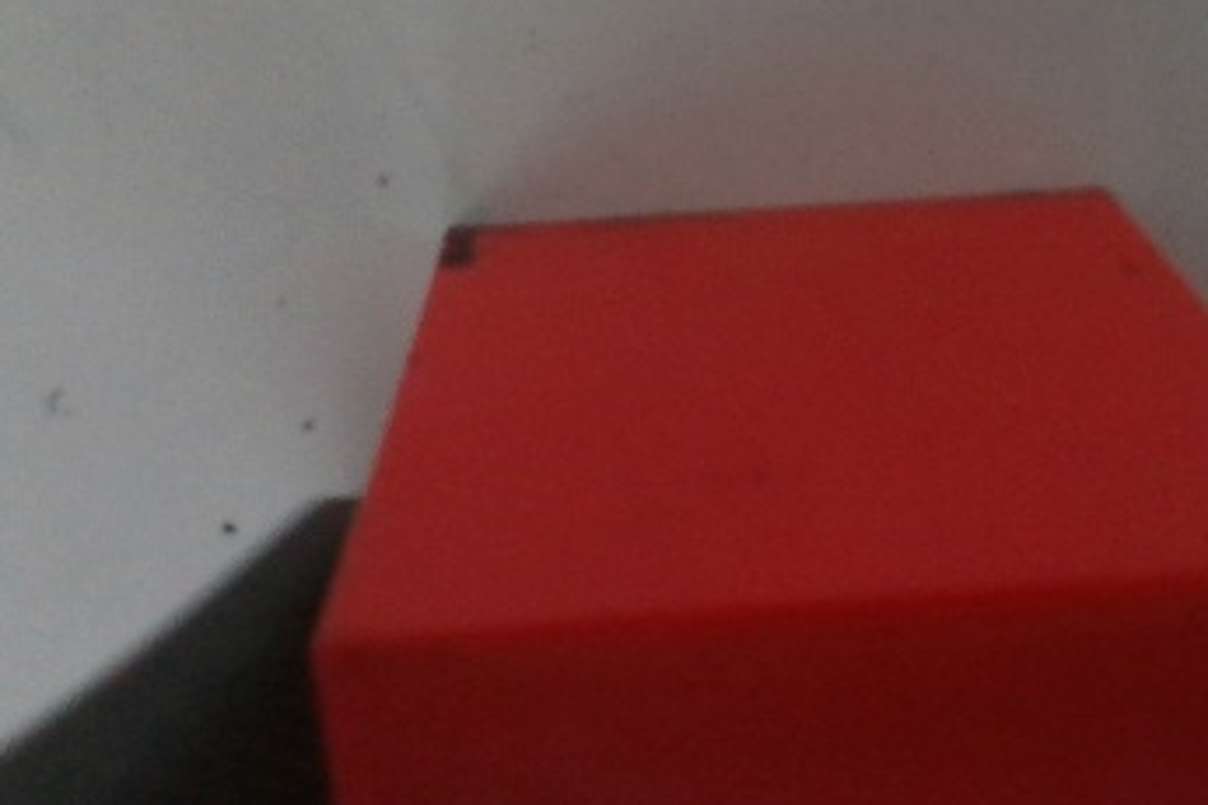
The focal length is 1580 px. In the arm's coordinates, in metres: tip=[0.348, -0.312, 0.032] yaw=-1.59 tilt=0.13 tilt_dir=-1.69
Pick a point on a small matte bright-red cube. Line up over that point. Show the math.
Small matte bright-red cube: at (866, 530)
Spot straight below the gripper: (778, 480)
Gap right in the picture ~ 0.000 m
Gap up in the picture ~ 0.024 m, ignoring height (the point only appears below the landing spot because of the viewpoint)
Picture right, in the arm's axes = (cos(yaw), sin(yaw)) = (cos(-1.59), sin(-1.59)) = (-0.019, -1.000)
Picture up, in the arm's axes = (-sin(yaw), cos(yaw)) = (1.000, -0.019)
Move = gap right * picture right + gap up * picture up = 0.000 * (-0.019, -1.000) + 0.024 * (1.000, -0.019) = (0.024, 0.000) m
Goal = tip + move = (0.348, -0.312) + (0.024, 0.000) = (0.372, -0.312) m
Distance to move = sqrt(0.024**2 + 0.000**2) = 0.024 m
Lined up already (within 0.02 m)? 0.024 >= 0.02, so no
